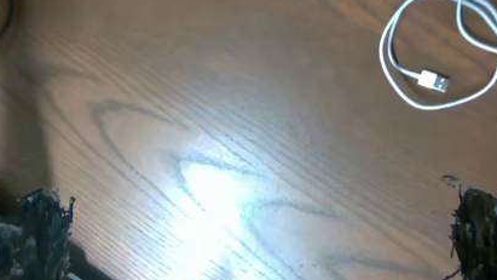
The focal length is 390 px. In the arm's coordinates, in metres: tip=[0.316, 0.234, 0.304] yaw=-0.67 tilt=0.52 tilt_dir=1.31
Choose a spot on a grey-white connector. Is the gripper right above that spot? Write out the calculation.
Grey-white connector: pixel (432, 80)
Where the gripper would land: (320, 135)
Gap right in the image: about 0.104 m
Gap up in the image: about 0.054 m
Image right, in the arm's axes = (cos(yaw), sin(yaw)) = (cos(-0.67), sin(-0.67)) = (0.784, -0.621)
Image up, in the arm's axes = (-sin(yaw), cos(yaw)) = (0.621, 0.784)
Move = gap right * image right + gap up * image up = 0.104 * (0.784, -0.621) + 0.054 * (0.621, 0.784) = (0.115, -0.022) m
Target = tip + move = (0.316, 0.234) + (0.115, -0.022) = (0.431, 0.212) m
Distance to move = sqrt(0.115^2 + (-0.022)^2) = 0.117 m
Lined up (within 0.02 m)? 0.117 >= 0.02, so no
